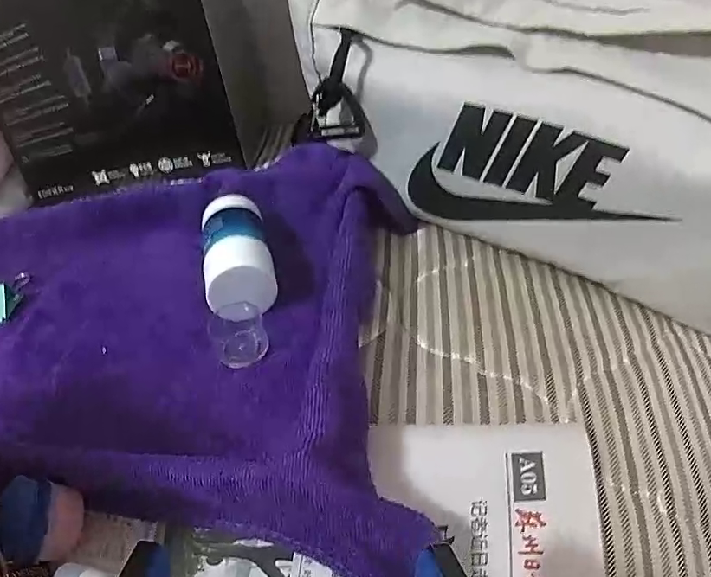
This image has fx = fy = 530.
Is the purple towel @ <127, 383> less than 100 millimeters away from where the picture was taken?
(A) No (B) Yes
A
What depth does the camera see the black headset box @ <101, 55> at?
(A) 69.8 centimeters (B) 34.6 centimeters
B
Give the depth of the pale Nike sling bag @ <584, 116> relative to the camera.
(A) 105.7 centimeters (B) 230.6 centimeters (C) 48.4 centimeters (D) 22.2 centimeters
D
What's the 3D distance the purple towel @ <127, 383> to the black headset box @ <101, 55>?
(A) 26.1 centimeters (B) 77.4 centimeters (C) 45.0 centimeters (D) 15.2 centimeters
A
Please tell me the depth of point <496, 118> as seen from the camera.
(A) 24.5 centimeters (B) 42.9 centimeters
A
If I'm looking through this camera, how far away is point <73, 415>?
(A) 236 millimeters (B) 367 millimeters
A
